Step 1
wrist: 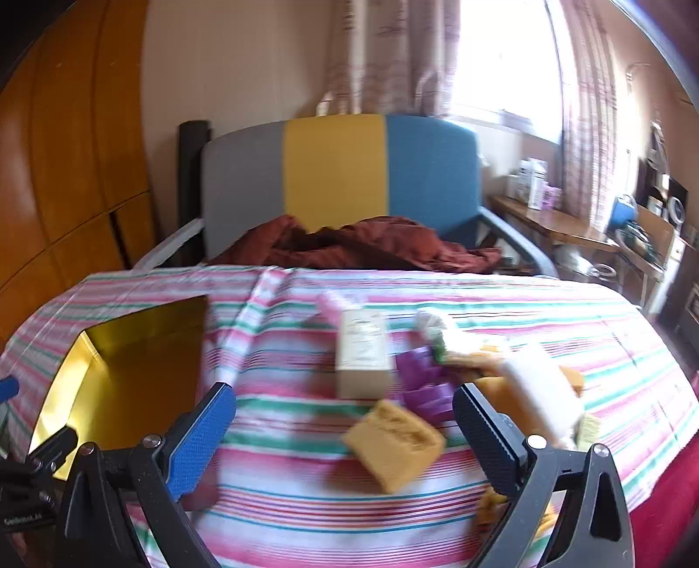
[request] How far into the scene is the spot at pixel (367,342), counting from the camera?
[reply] I'd estimate 27.2 centimetres.
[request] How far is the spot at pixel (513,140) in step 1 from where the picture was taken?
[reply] Approximately 97.5 centimetres.
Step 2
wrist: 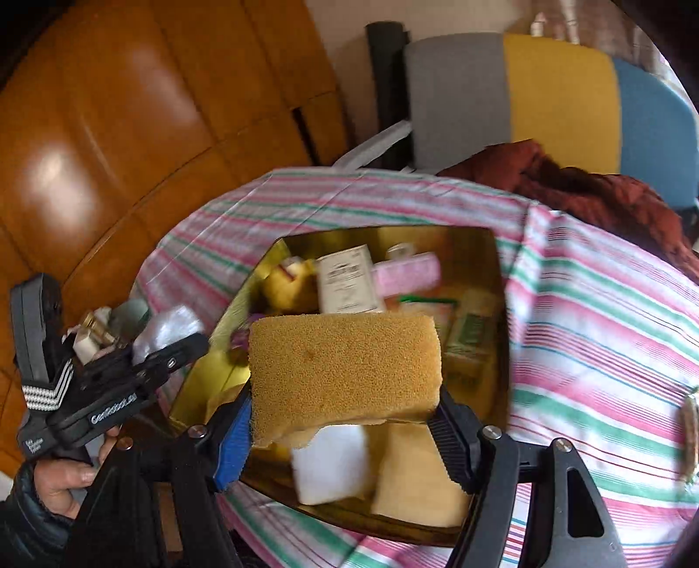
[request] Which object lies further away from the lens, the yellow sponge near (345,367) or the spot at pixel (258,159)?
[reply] That would be the spot at pixel (258,159).
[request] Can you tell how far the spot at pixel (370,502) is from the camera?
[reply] 14.7 centimetres, roughly.
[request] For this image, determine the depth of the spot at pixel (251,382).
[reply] It's 10.0 centimetres away.
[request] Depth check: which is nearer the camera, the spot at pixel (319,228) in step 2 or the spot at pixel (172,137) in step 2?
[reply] The spot at pixel (319,228) in step 2.
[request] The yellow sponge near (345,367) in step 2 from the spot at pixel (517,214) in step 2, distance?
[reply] Best guess: 36.5 centimetres.
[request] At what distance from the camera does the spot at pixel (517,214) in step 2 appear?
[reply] 31.3 centimetres from the camera.
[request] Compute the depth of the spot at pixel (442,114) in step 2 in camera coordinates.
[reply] The depth is 70.8 centimetres.
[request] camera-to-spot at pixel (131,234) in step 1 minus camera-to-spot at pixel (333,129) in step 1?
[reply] By about 16.7 centimetres.
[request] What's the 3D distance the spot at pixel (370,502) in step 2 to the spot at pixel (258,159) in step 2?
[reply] Roughly 112.5 centimetres.
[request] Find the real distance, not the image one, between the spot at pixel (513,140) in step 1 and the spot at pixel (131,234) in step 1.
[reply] About 199.3 centimetres.
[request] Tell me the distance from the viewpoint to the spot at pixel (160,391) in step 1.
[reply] Approximately 26.9 centimetres.
